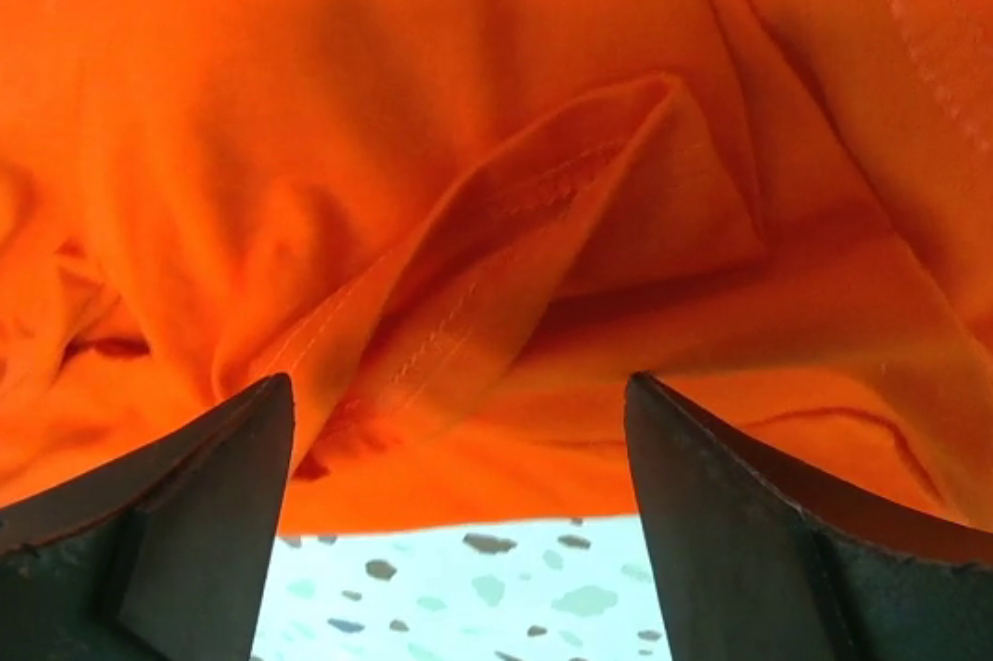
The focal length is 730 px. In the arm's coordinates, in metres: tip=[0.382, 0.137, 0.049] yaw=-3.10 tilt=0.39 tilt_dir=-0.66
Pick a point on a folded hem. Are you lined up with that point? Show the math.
Folded hem: at (487, 298)
Where the gripper would land: (486, 332)
Gap right in the picture ≈ 0.000 m
Gap up in the picture ≈ 0.009 m
Picture right, in the arm's axes = (cos(yaw), sin(yaw)) = (cos(-3.10), sin(-3.10)) = (-0.999, -0.042)
Picture up, in the arm's axes = (-sin(yaw), cos(yaw)) = (0.042, -0.999)
Move = gap right × picture right + gap up × picture up = 0.000 × (-0.999, -0.042) + 0.009 × (0.042, -0.999) = (0.000, -0.009) m
New position = tip + move = (0.382, 0.137) + (0.000, -0.009) = (0.382, 0.128) m
Length of the move = √(0.000² + (-0.009)²) = 0.009 m
Lined up (within 0.02 m)? 0.009 < 0.02, so yes
